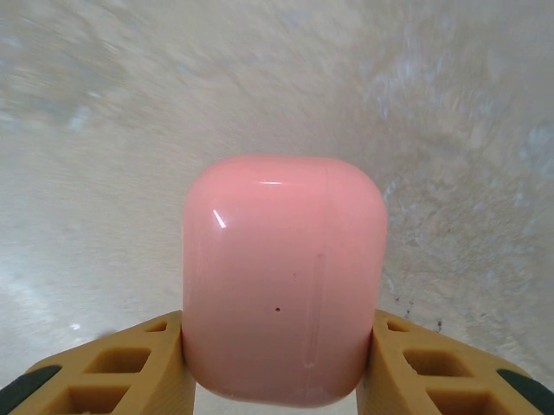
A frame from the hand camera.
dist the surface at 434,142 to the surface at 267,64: 8.3 cm
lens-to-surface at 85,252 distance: 14.0 cm
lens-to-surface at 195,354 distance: 7.5 cm
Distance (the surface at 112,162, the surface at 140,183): 1.4 cm
